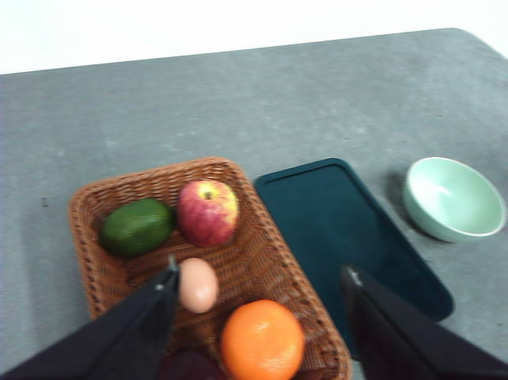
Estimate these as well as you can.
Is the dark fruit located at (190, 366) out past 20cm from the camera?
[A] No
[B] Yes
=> B
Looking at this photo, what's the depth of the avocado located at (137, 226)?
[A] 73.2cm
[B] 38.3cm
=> B
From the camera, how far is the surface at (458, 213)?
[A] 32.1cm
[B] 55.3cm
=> B
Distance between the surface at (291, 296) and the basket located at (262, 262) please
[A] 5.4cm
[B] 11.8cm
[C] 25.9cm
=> A
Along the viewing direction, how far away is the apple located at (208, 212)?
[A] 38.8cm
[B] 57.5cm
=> A
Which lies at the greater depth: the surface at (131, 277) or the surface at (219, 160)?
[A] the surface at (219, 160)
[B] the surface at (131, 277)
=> A
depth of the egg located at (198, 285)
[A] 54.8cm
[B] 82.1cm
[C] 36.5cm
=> C
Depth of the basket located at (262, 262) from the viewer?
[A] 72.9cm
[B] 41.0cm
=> B
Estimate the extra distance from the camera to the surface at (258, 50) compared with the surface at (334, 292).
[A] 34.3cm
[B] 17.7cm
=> A
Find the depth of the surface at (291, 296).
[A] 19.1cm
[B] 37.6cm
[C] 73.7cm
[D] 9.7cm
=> B
